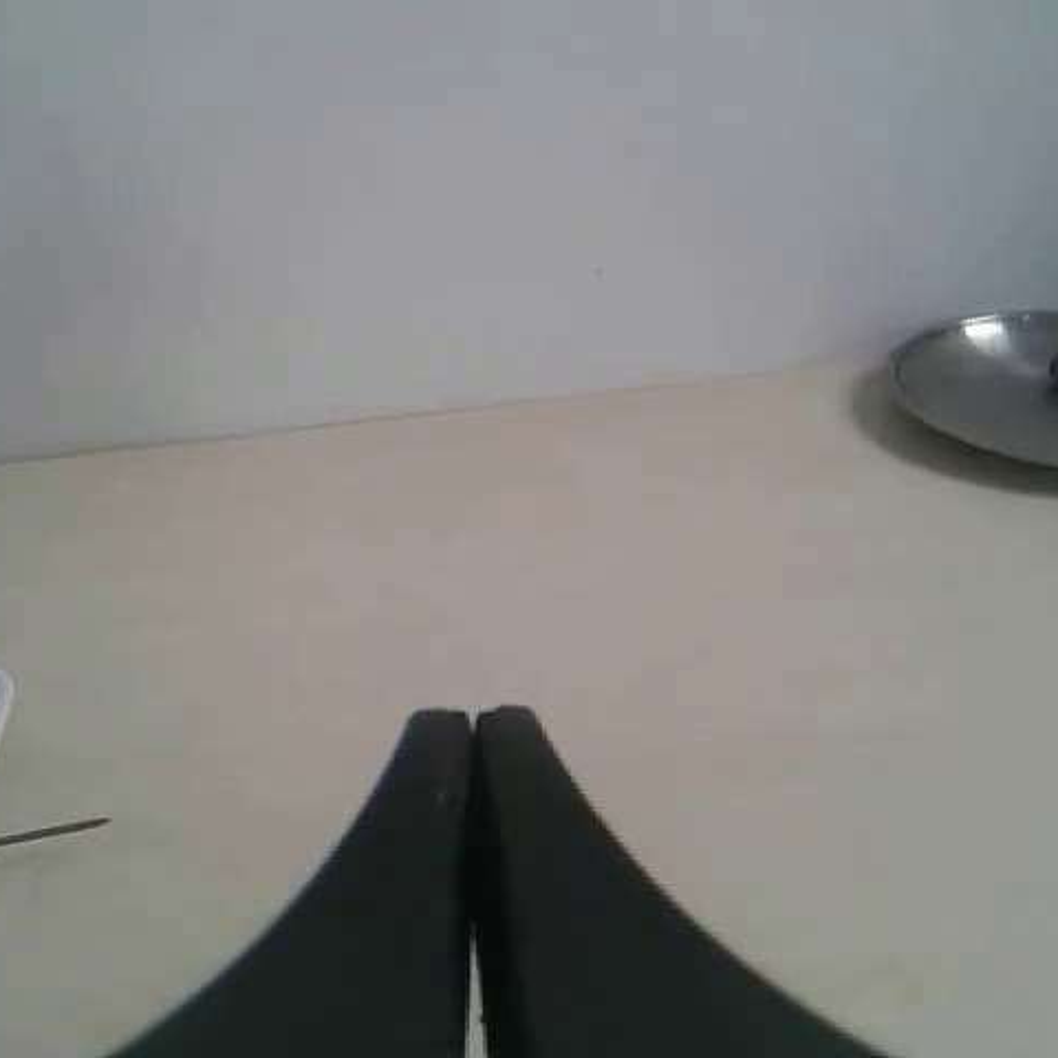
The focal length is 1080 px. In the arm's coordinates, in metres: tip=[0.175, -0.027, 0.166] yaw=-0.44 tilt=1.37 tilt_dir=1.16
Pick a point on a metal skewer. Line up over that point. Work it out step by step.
Metal skewer: at (84, 825)
Going straight down, the gripper lands: below the image
Error right in the image ~ -0.162 m
Error up in the image ~ 0.192 m
Image right, in the arm's axes = (cos(yaw), sin(yaw)) = (cos(-0.44), sin(-0.44)) = (0.905, -0.426)
Image up, in the arm's axes = (-sin(yaw), cos(yaw)) = (0.426, 0.905)
Move = error right * image right + error up * image up = -0.162 * (0.905, -0.426) + 0.192 * (0.426, 0.905) = (-0.065, 0.243) m
Goal = tip + move = (0.175, -0.027) + (-0.065, 0.243) = (0.110, 0.216) m
Length of the move = sqrt((-0.065)**2 + 0.243**2) = 0.252 m
Lined up to begin with (within 0.02 m)? 0.252 >= 0.02, so no
